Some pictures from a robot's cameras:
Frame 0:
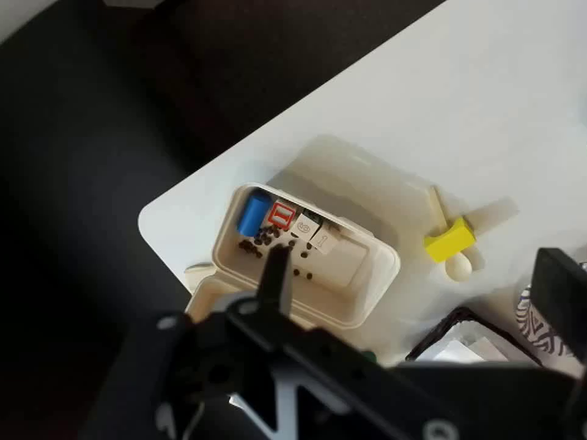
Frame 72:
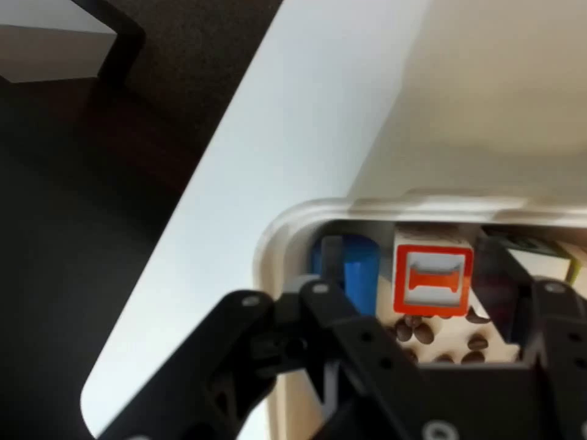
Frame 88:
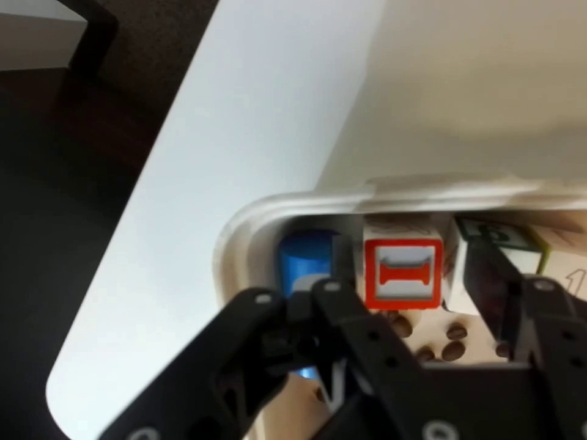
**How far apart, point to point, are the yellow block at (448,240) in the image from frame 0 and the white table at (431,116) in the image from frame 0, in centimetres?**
16.0 centimeters

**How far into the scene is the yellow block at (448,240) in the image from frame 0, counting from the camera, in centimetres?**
56.9 centimeters

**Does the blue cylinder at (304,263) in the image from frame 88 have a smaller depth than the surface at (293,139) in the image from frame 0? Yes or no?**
Yes

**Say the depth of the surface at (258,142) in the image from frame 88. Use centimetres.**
19.6 centimeters

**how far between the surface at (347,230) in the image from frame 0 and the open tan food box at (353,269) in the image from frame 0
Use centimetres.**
6.5 centimeters

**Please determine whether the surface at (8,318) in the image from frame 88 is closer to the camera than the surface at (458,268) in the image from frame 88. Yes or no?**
No

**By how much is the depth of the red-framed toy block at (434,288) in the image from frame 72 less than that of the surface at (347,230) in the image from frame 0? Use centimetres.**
45.1 centimeters

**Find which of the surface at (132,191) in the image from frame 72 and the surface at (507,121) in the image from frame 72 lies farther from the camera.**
The surface at (132,191) in the image from frame 72

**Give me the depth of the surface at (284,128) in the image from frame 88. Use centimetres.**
19.2 centimeters

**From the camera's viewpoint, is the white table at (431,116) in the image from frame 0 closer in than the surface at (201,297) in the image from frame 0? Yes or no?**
Yes

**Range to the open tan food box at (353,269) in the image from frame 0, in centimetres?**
64.9 centimeters

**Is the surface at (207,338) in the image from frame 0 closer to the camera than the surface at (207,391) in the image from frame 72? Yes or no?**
No

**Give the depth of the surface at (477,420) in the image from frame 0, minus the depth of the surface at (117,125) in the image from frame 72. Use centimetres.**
-78.9 centimeters

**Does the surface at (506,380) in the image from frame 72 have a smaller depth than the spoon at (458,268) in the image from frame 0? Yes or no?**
Yes

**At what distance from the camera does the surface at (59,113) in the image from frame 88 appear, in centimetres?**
78.8 centimeters

